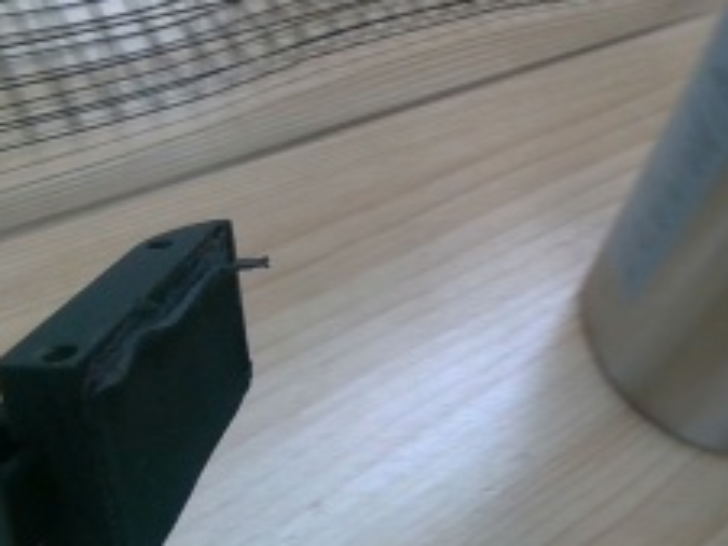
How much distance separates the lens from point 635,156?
26.1cm

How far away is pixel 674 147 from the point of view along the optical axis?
159mm

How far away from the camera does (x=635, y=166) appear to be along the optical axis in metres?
0.258

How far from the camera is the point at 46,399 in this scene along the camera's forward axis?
7.1 centimetres

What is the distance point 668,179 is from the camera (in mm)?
162

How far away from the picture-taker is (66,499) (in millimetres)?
74

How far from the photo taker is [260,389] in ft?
0.644

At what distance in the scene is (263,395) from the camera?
0.641ft

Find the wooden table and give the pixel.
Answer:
(406,418)
